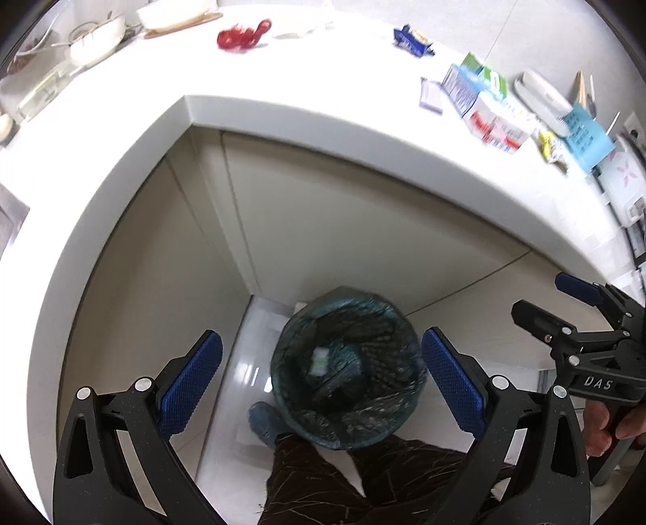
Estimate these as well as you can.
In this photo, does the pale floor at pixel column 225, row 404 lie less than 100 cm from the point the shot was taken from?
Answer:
Yes.
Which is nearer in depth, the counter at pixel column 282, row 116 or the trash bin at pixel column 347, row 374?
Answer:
The counter.
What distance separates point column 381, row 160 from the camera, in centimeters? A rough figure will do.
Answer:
18 cm.
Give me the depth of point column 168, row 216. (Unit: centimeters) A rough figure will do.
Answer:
24 cm.
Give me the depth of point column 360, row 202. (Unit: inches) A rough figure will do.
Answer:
11 in.
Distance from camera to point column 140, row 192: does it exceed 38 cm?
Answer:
No.
